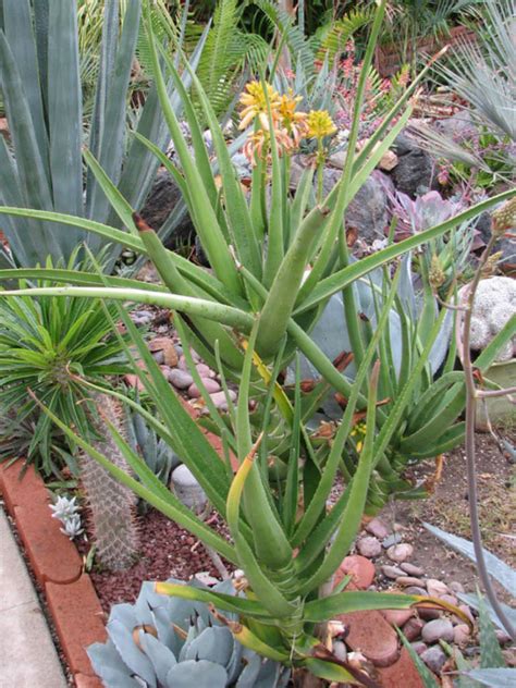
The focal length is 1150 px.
Measured from the camera, the yellow flower spike at 258,103 is 2.6 m away.
Between point 422,527 and the yellow flower cluster, the object deeper in the scene is point 422,527.
Straight-line distance, point 102,150 to the yellow flower spike at 258,103: 1.2 m.
